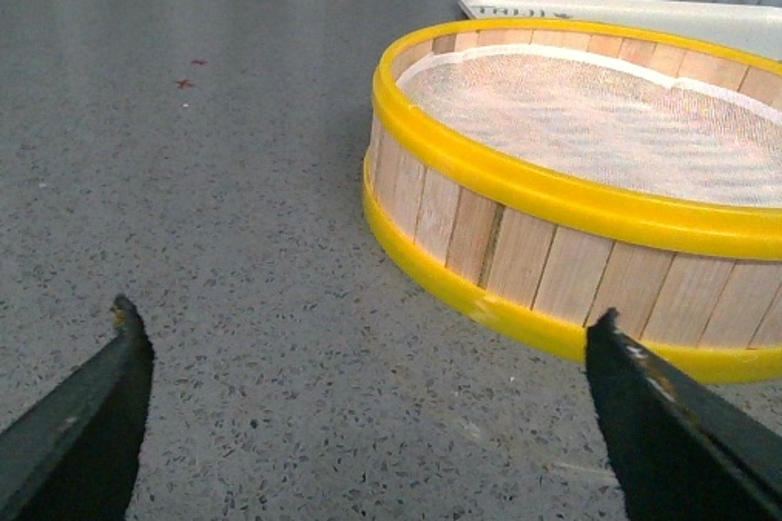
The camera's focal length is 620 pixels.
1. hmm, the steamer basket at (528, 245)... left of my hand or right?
Right
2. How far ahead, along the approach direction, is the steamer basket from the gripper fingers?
4 inches
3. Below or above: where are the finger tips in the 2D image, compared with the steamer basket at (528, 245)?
Below
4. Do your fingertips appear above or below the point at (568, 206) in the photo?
Below
